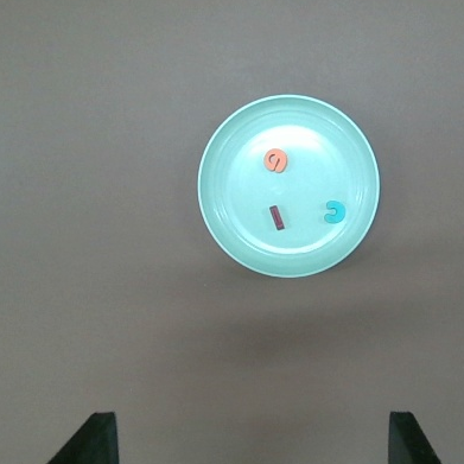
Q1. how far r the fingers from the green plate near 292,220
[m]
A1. 0.373 metres away.

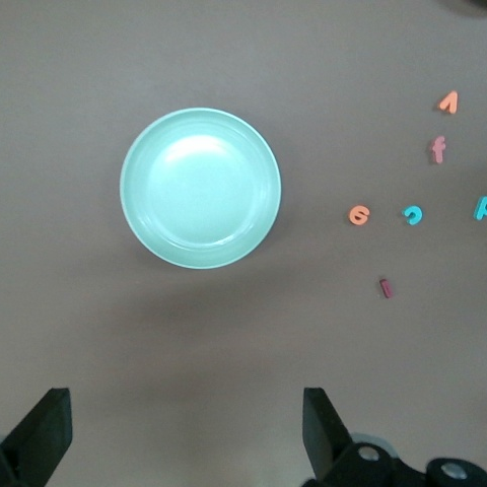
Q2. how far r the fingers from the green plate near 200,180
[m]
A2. 0.368 metres away.

